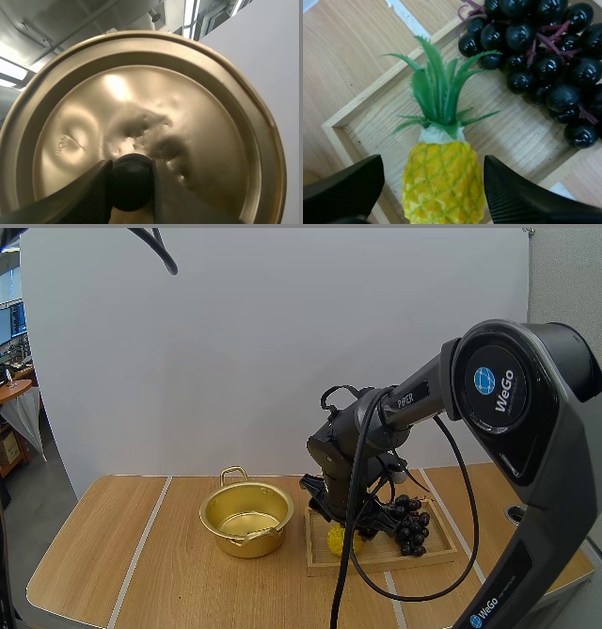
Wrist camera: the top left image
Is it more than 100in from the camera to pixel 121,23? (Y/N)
N

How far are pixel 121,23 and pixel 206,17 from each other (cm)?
roughly 150.2cm

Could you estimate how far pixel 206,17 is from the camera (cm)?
roughly 298.0cm

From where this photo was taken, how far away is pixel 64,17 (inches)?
roughly 67.1in

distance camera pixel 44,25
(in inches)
roughly 66.5in

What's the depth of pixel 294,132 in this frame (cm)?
roughly 34.0cm

